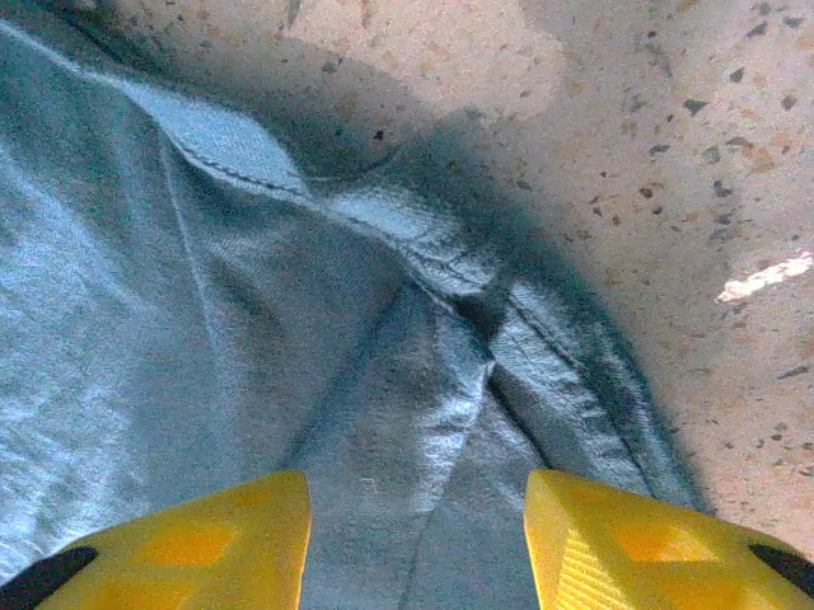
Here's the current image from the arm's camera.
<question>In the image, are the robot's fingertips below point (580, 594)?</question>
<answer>No</answer>
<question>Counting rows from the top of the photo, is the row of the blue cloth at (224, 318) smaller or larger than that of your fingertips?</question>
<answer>Smaller</answer>
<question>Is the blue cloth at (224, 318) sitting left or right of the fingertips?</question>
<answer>Left</answer>
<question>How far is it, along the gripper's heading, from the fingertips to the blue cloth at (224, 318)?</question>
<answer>0.034m</answer>
